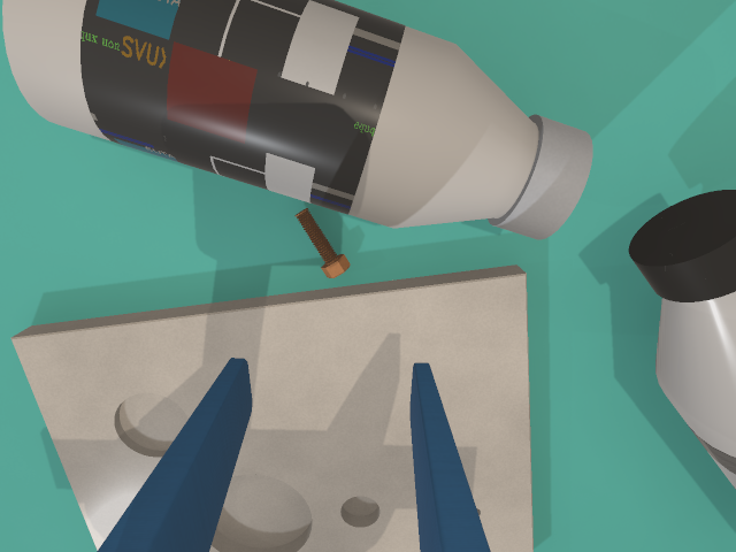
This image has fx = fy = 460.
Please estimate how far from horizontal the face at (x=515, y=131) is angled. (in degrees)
about 40°

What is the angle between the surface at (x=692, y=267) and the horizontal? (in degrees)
about 36°

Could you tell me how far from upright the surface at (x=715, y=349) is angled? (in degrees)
about 32°

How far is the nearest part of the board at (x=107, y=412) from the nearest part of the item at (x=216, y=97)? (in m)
about 0.02 m

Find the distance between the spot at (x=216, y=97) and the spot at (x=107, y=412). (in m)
about 0.12 m

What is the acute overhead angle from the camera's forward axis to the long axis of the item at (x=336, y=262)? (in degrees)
about 29°

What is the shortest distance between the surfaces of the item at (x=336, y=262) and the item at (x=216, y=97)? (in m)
about 0.01 m

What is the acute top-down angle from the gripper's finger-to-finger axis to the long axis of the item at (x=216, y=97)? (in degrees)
about 16°

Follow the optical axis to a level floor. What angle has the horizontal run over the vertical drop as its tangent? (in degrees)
about 18°

